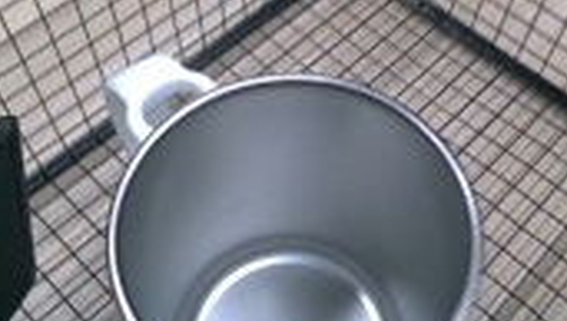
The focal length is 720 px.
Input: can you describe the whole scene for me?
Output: a shiny metal mug with a white handle is seen from above, and it looks empty inside. around it is a black wire grid, with a beige striped surface showing through. a dark shape pokes in at the left edge.
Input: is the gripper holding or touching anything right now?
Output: no, it doesn't look like it's holding or touching anything.
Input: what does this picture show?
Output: it shows a silver metal mug with a white handle, viewed from above against a black wire grid.
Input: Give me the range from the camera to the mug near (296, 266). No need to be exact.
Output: Maybe 25 cm.
